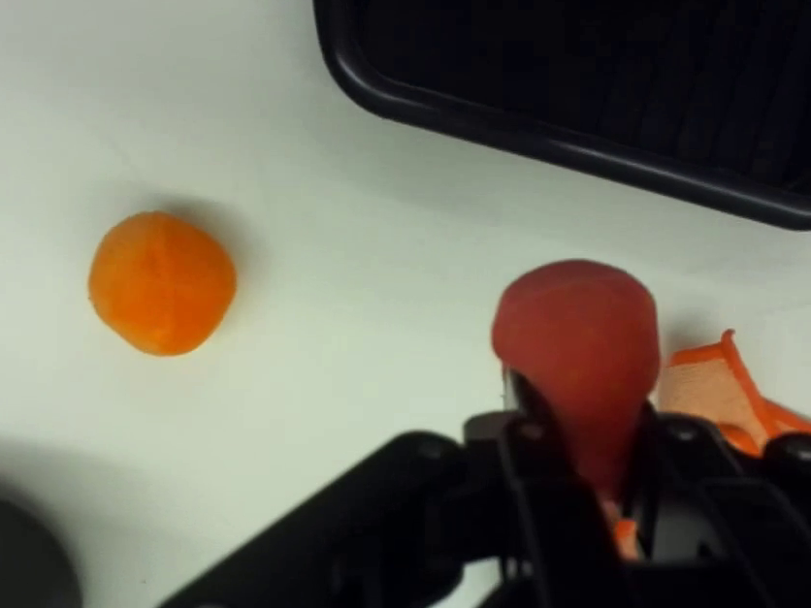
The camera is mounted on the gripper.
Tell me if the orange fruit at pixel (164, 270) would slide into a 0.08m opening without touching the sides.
yes
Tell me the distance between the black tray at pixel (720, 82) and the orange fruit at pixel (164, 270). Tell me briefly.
The distance is about 0.245m.
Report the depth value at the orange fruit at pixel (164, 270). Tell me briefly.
0.276m or so.
